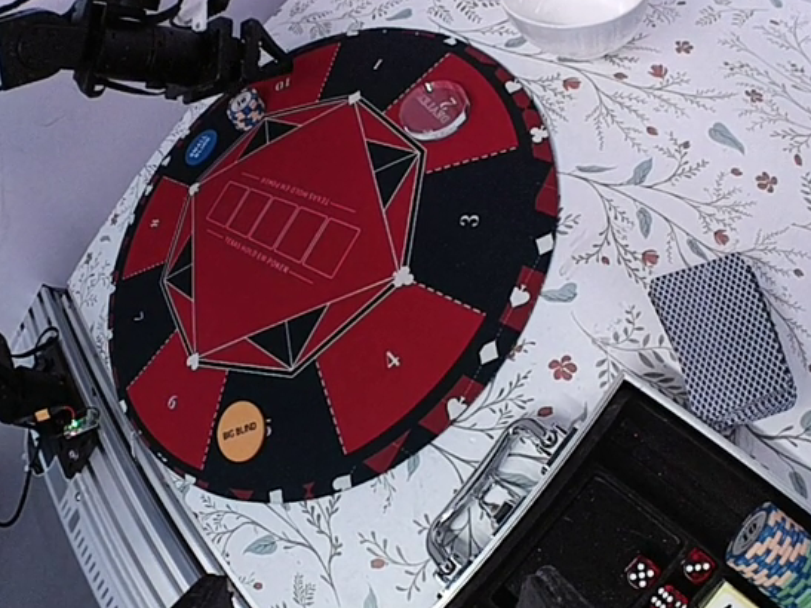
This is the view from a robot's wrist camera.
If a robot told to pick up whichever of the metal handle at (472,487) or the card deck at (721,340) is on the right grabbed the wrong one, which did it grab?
the metal handle
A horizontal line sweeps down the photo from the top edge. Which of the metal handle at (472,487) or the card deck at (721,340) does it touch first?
the card deck
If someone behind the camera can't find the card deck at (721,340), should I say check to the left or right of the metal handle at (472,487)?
right
